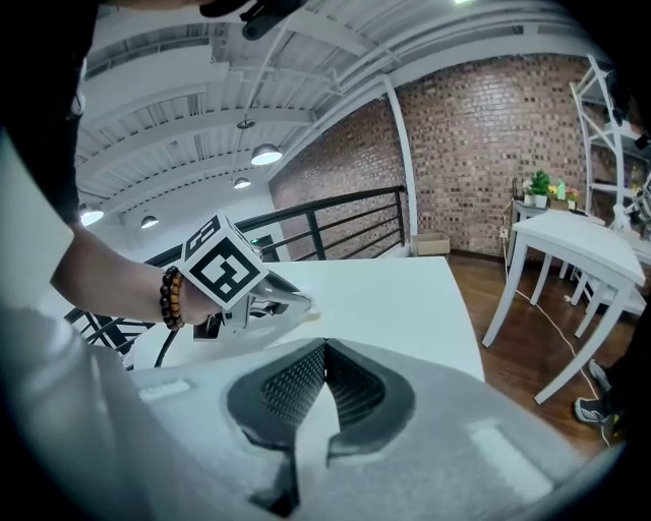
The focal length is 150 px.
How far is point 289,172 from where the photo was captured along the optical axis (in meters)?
4.037

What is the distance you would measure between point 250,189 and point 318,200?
519.8 centimetres

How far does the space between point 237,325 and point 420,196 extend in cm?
236.5

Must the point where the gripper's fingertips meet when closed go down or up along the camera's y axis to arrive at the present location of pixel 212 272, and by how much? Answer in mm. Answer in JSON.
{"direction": "up", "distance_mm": 45}

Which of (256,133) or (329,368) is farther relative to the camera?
(256,133)

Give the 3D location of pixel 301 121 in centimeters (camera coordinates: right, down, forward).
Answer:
(-48.5, -275.1, 234.1)

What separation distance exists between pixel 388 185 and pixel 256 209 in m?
4.891

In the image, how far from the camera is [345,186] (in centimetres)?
276.9

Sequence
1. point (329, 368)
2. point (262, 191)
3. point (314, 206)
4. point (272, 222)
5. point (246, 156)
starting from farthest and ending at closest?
point (262, 191) > point (246, 156) > point (314, 206) > point (272, 222) > point (329, 368)

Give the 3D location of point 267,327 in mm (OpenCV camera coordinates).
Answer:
(-113, 121, 271)

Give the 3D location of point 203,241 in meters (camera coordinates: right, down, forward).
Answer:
(-0.117, -0.021, 0.124)

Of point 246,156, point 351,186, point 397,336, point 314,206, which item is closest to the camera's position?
point 397,336

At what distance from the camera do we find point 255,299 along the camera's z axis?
180 millimetres

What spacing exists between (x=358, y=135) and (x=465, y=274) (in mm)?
2506

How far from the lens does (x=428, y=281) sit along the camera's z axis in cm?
28.2

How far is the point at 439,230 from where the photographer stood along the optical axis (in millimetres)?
1788

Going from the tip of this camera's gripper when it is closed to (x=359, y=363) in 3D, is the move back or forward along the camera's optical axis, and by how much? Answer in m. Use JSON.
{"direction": "back", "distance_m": 0.030}

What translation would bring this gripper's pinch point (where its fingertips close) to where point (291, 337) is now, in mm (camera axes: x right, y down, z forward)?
(-51, 68, 130)

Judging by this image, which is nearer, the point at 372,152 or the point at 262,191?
the point at 372,152

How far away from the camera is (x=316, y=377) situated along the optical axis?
0.299 ft

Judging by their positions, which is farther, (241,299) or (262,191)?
(262,191)

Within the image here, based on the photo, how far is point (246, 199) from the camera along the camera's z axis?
16.524 ft

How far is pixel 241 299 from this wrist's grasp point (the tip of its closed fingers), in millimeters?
106

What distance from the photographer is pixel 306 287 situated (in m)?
0.384

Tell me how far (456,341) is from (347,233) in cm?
324.2

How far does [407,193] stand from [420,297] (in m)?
2.096

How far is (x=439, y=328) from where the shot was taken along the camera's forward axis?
0.589 ft
